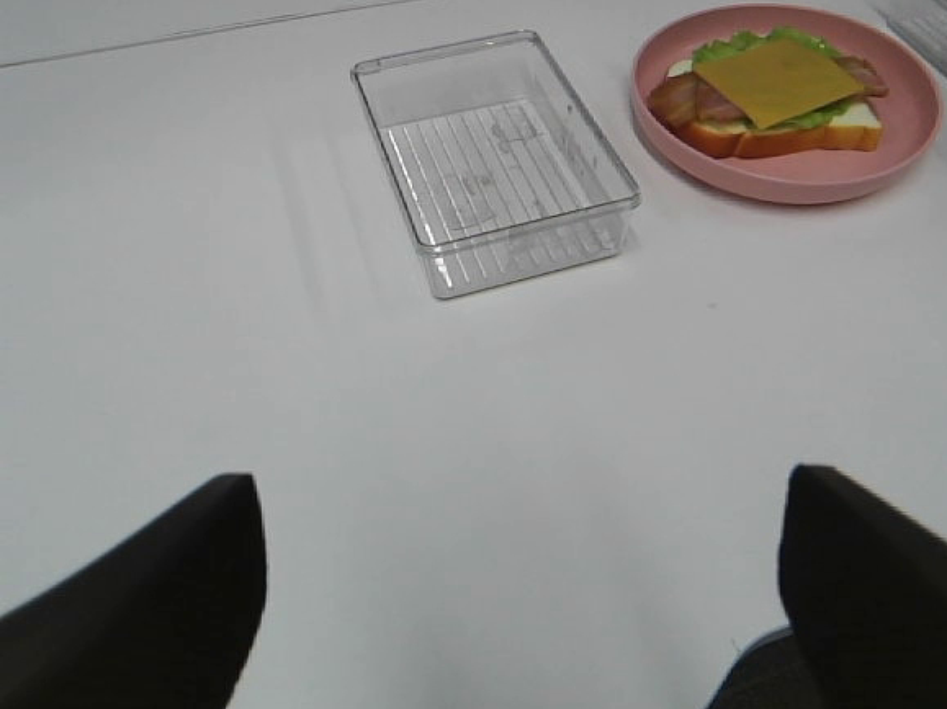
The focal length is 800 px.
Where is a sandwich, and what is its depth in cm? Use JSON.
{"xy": [754, 95], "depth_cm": 54.7}
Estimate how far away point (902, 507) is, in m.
0.389
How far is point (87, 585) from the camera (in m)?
0.085
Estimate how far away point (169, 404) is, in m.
0.426
